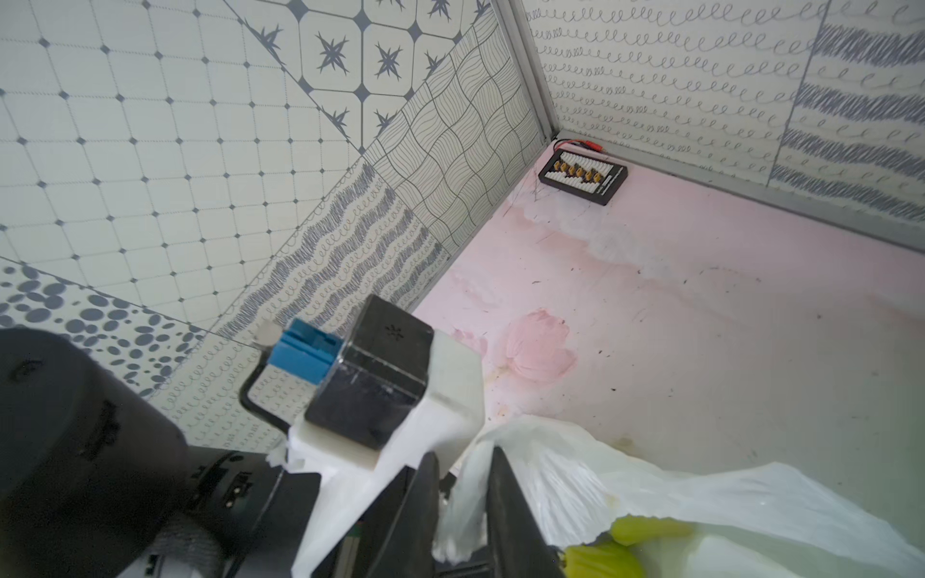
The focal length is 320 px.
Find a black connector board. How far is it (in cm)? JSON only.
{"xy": [589, 177], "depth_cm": 56.5}
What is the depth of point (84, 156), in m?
0.35
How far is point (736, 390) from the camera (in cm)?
36.5
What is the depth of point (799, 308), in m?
0.37
